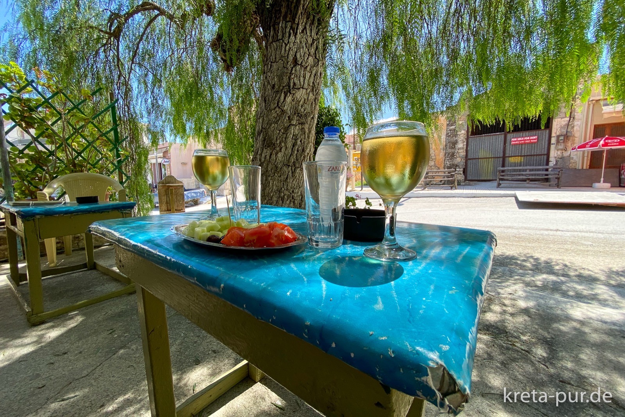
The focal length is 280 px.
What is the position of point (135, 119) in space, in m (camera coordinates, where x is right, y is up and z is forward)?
(-1.83, 0.93, 2.90)

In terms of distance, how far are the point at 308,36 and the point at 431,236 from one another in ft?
5.91

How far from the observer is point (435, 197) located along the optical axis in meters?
9.20

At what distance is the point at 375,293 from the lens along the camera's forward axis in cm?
37

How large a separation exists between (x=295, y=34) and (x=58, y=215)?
6.23ft

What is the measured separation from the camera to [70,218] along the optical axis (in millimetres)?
1735

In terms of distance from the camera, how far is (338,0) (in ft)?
6.93

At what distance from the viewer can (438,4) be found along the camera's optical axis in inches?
67.0

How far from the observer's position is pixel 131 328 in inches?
65.0

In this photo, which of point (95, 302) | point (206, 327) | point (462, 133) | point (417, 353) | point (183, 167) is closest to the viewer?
point (417, 353)

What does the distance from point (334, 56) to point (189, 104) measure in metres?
1.34

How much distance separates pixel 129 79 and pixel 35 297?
6.99 feet

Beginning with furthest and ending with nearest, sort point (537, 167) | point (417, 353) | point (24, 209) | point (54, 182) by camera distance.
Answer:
point (537, 167), point (54, 182), point (24, 209), point (417, 353)

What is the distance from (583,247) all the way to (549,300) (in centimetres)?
206

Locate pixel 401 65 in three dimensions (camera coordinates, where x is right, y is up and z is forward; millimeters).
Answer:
(559, 900, 1754)

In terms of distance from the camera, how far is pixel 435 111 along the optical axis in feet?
6.00

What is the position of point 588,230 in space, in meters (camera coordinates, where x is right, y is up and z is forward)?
(4.13, -0.33, 4.18)

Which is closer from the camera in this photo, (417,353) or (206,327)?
(417,353)

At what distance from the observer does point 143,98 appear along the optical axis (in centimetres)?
285

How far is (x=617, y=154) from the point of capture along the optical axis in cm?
1139

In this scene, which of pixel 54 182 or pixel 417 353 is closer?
pixel 417 353

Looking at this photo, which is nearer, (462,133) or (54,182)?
(54,182)

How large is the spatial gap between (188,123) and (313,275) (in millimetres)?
2750
